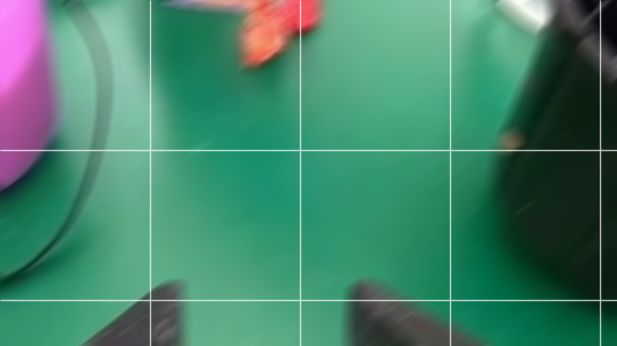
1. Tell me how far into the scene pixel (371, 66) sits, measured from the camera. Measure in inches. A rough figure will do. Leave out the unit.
19
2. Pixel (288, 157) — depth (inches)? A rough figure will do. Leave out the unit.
15
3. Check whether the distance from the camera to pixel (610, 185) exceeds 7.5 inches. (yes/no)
yes
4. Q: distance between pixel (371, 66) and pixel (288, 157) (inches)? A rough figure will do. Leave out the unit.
5
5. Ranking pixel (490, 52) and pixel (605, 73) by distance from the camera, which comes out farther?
pixel (490, 52)
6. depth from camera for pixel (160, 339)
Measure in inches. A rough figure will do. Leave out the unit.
3
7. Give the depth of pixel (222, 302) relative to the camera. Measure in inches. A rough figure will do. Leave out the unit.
12
